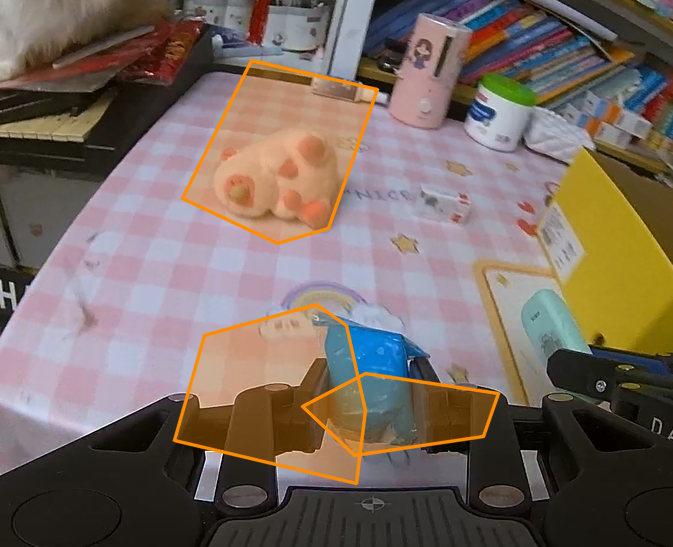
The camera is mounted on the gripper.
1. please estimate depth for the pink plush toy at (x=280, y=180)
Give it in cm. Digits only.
35.9
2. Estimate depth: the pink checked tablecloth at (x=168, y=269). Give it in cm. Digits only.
32.2
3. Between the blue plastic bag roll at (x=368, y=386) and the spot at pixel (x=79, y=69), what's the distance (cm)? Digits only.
50.8
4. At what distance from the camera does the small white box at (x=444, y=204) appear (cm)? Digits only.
43.0
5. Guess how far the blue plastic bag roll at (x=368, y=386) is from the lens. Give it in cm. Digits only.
12.4
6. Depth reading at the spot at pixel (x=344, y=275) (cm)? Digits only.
35.5
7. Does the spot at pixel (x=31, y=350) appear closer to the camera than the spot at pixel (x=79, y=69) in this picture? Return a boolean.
True
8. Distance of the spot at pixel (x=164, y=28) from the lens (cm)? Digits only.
54.0
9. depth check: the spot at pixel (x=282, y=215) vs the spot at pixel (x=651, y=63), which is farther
spot at pixel (x=651, y=63)
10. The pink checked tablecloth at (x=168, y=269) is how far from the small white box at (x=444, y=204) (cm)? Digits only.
27.0
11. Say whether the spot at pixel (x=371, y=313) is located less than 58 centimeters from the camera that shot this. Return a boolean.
True
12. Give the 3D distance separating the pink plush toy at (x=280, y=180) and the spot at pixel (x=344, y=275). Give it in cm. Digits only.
9.6
